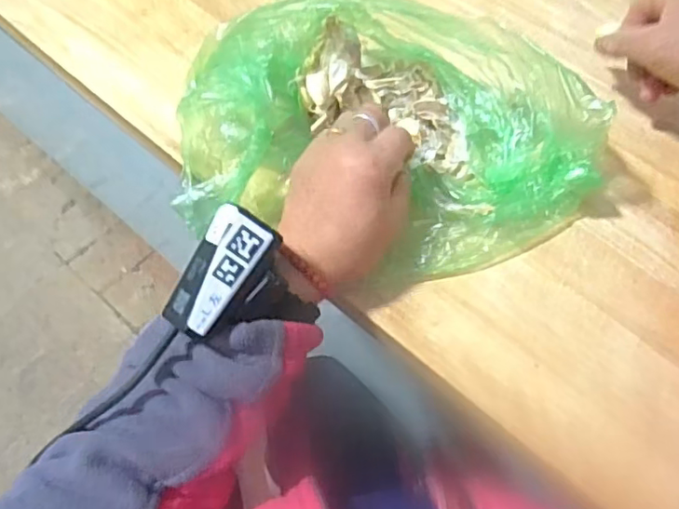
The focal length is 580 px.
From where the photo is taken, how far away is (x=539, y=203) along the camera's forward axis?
0.39m

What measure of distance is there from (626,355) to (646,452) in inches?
2.28

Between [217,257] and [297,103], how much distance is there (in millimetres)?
162

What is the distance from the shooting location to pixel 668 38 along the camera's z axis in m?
0.36

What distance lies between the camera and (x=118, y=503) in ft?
0.95

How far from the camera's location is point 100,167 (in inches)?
57.78

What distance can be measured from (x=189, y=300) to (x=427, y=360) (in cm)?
15.1

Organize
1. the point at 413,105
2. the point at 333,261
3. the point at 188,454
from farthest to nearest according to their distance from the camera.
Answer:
the point at 413,105 → the point at 333,261 → the point at 188,454

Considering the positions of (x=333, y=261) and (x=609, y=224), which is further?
(x=609, y=224)

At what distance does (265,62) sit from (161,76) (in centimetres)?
12.5

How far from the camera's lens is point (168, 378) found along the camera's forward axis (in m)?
0.31

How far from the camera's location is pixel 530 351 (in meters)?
0.36

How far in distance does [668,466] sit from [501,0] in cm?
40.6

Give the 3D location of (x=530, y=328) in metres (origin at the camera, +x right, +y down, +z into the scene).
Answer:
(0.123, 0.047, 0.368)

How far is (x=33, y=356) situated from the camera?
1304 mm

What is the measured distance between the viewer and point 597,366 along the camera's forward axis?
0.35 metres

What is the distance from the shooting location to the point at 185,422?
309mm

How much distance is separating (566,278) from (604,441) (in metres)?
0.10

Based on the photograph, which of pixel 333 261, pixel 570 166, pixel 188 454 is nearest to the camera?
pixel 188 454

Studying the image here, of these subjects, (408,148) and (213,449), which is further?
(408,148)

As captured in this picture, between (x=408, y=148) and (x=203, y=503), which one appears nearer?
(x=203, y=503)

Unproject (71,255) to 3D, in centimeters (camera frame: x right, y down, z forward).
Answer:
(-61.1, -0.1, 137.6)

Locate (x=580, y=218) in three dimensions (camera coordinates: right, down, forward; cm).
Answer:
(17.4, -2.6, 40.5)
